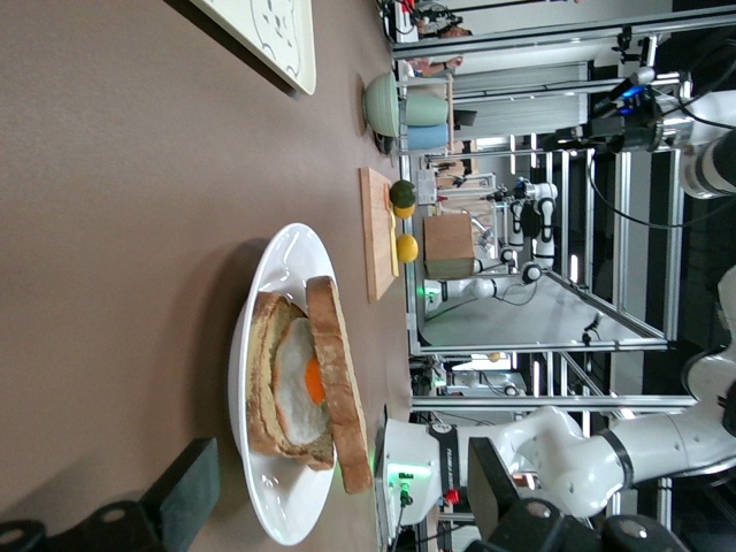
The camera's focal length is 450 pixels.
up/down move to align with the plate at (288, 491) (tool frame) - Down by 9.9 centimeters.
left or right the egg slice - Left.
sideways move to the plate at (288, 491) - Left by 4.9 centimeters.
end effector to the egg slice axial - 14.3 centimeters.
